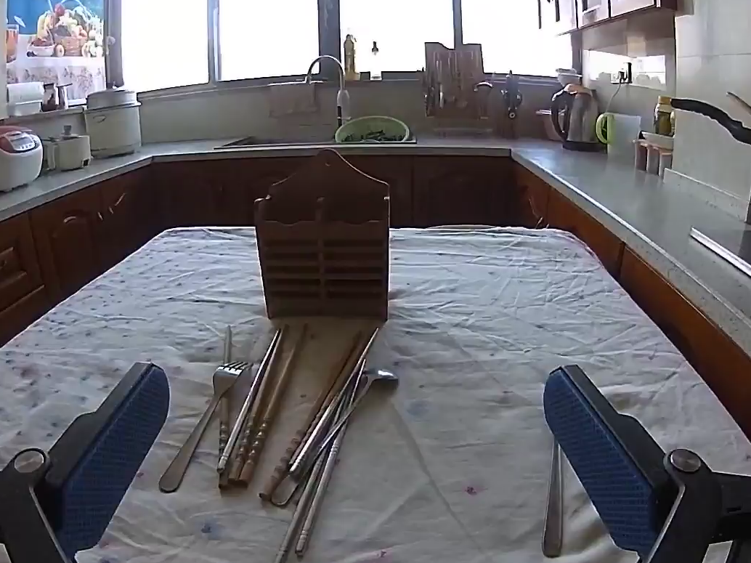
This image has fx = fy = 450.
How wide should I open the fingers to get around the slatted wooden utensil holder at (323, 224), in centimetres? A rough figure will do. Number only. 15
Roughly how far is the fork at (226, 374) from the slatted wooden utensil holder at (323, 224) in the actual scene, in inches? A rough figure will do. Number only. 7
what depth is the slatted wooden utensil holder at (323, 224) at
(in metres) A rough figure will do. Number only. 0.48
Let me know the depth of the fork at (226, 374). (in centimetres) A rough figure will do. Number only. 39
